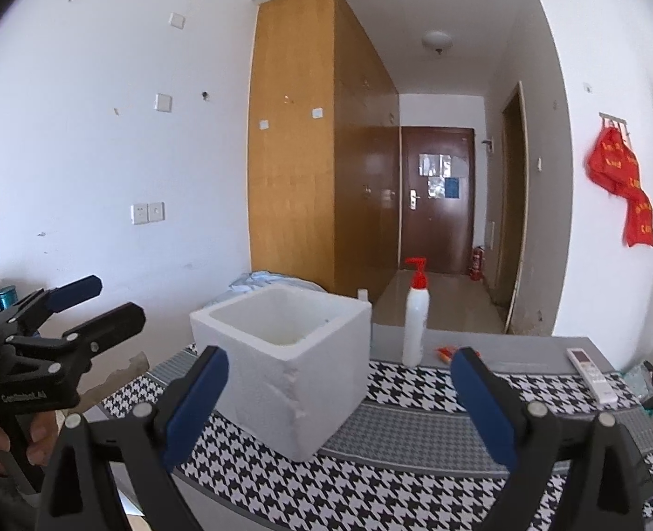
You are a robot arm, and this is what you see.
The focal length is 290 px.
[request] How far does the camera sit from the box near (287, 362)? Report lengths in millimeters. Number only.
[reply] 246
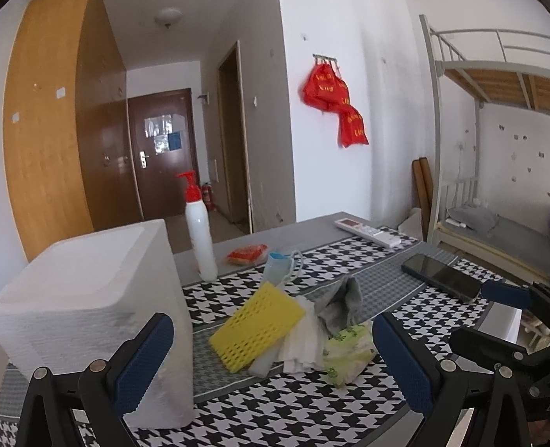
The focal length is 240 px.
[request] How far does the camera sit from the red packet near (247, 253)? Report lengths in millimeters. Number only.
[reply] 473
